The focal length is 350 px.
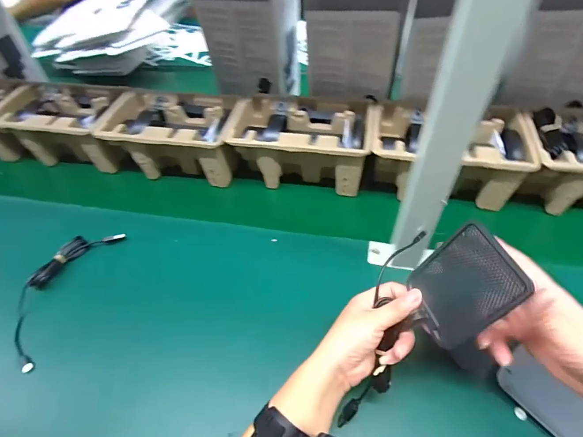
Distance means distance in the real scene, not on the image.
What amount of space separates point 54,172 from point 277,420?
0.667m

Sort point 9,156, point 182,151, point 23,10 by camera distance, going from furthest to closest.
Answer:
point 23,10
point 9,156
point 182,151

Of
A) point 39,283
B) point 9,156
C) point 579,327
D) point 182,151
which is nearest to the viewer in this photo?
point 579,327

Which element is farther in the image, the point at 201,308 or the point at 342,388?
the point at 201,308

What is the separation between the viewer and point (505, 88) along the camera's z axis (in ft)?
1.957

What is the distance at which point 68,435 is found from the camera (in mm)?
480

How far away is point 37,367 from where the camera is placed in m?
0.449

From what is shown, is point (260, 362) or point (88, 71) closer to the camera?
point (260, 362)

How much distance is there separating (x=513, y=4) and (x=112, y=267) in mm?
581

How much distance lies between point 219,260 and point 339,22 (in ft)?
1.506

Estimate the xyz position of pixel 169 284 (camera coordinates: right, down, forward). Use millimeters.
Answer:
(-207, 111, 591)

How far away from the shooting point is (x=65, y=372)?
1.587 ft

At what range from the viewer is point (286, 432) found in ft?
0.994

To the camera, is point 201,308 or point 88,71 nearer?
point 201,308

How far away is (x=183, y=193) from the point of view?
0.655m

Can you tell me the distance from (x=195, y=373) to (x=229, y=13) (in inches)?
25.25

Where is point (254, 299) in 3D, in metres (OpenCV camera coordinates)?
(-0.073, 0.162, 0.690)

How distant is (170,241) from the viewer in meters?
0.583

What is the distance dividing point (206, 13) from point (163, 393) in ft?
2.178

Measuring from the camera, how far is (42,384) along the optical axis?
0.455m

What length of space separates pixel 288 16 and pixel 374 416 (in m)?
0.647

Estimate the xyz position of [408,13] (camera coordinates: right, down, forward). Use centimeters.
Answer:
(21.0, -36.8, 62.4)

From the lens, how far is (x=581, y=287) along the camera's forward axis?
452mm
